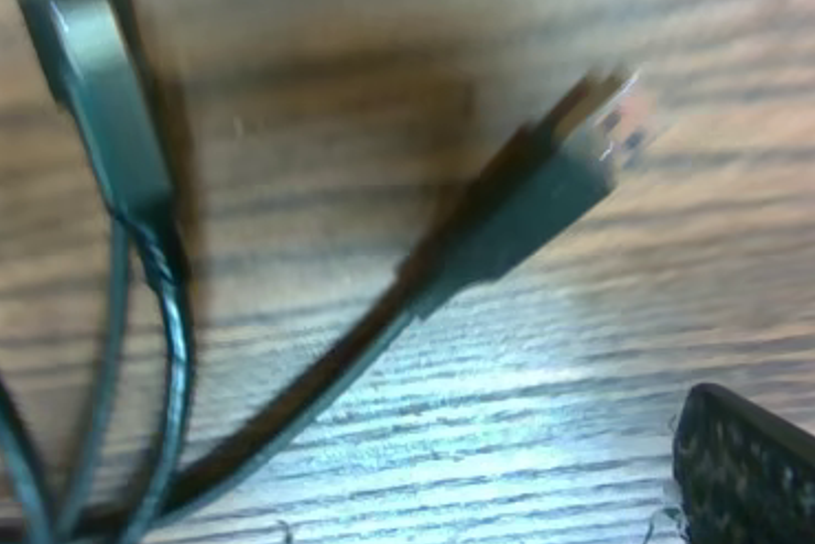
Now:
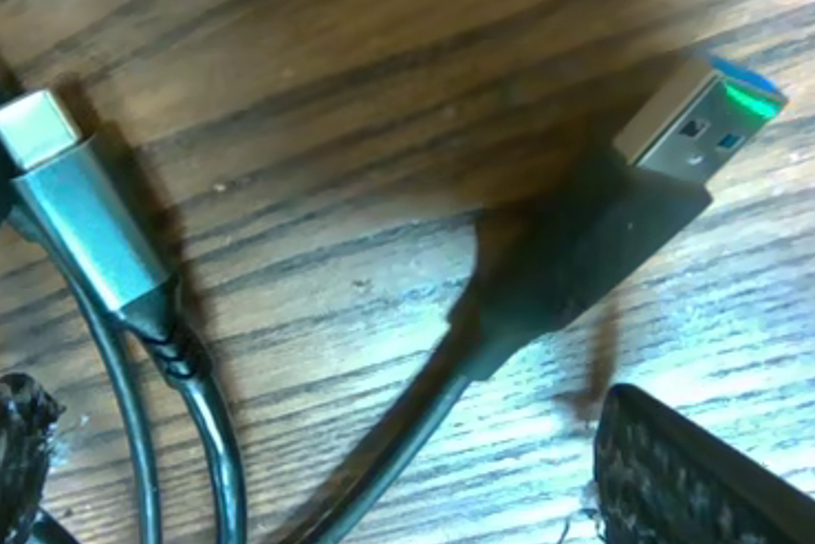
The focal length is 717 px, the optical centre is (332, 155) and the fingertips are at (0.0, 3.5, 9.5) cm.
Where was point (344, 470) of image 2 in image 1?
[273, 405]
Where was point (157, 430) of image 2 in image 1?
[129, 334]
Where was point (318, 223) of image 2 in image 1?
[309, 173]
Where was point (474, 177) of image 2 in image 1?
[437, 156]
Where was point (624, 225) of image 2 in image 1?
[551, 193]
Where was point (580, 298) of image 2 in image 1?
[511, 253]
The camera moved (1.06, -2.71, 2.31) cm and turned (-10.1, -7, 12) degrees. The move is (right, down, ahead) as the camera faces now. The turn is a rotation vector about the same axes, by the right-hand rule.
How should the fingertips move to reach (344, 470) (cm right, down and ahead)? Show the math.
Match in image 1: (273, 405)
Lens distortion: small
Corrected for the turn = (273, 405) rotated by (10.1, 7, -12) degrees = (399, 269)
Disparity in y = 269 - 470 = -201 px
Pixels from centre = 269 - 155 = 114 px
Depth = (focal length * move down - pixels from centre * move ahead) / disparity = (717 * (-2.71) - 114 * 2.31) / (-201) = (-1943.07 - 263.34) / (-201) = -2206.41 / (-201) = 11.0 cm
Right of the camera = (x - centre x) * depth / focal length = (344 - 332) * 11.0 / 717 = 0.2 cm
Down from the camera = (y - centre y) * depth / focal length = (470 - 155) * 11.0 / 717 = 4.8 cm
From the fingertips = (right, down, depth) - fingertips = (0.2, 4.8, 11.0) - (0.0, 3.5, 9.5) = (0.2, 1.3, 1.5) cm
Is that point where the fingertips would close? no
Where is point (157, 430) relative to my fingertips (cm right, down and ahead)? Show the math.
Match in image 1: (129, 334)
Lens distortion: small
Corrected for the turn = (129, 334) rotated by (10.1, 7, -12) degrees = (251, 229)
Disparity in y = 229 - 430 = -201 px
Pixels from centre = 229 - 155 = 74 px
Depth = (focal length * move down - pixels from centre * move ahead) / disparity = (717 * (-2.71) - 74 * 2.31) / (-201) = (-1943.07 - 170.94) / (-201) = -2114.01 / (-201) = 10.5 cm
Right of the camera = (x - centre x) * depth / focal length = (157 - 332) * 10.5 / 717 = -2.6 cm
Down from the camera = (y - centre y) * depth / focal length = (430 - 155) * 10.5 / 717 = 4.0 cm
From the fingertips = (right, down, depth) - fingertips = (-2.6, 4.0, 10.5) - (0.0, 3.5, 9.5) = (-2.6, 0.5, 1.0) cm
Is that point where the fingertips would close? maybe
